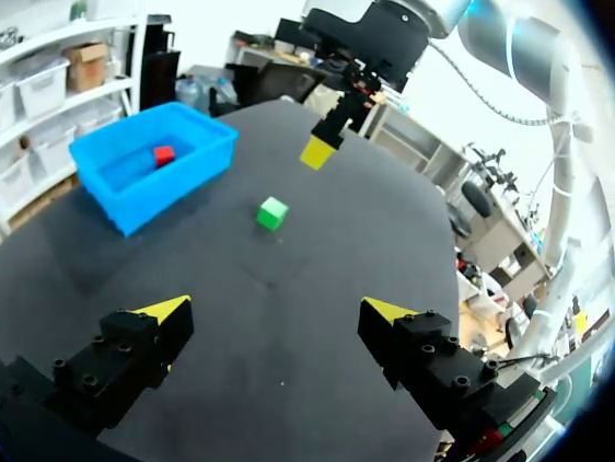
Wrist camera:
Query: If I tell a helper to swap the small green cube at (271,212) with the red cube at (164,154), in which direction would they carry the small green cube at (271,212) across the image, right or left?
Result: left
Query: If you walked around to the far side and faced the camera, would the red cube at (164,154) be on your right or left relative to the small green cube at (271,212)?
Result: right
